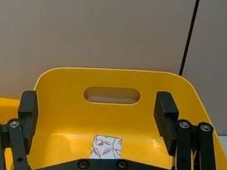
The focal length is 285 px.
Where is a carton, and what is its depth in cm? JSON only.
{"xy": [107, 145], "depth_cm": 34.4}
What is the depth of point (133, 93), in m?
0.410
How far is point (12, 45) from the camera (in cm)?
38.0
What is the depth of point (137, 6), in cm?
34.3
